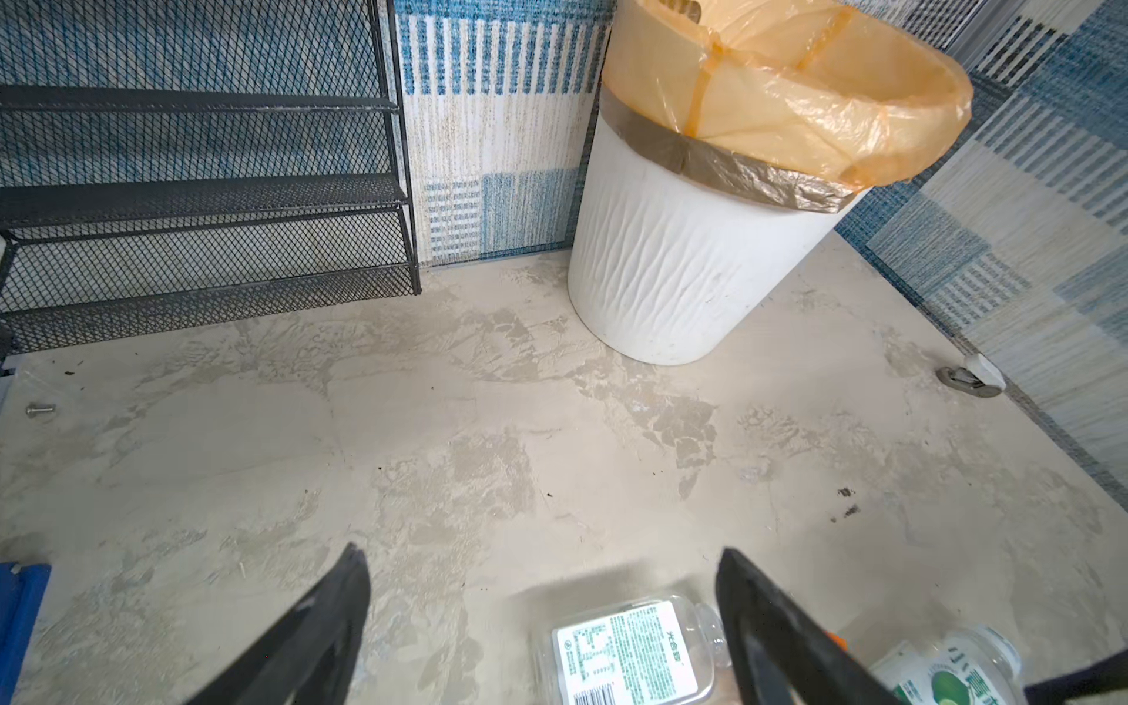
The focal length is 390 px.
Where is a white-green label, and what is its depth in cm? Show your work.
Pixel: (624, 657)
Edges: (560, 679), (685, 646)
Size in pixels = sqrt((685 - 560)^2 + (679 - 646)^2) = 129 px
Actual size ≈ 9.4 cm
Distance from the camera = focal length * actual size / size in pixels = 390 * 9.4 / 129 = 28.4 cm
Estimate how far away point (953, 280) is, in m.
0.630
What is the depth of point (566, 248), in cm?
59.5
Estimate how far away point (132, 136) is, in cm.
32.7
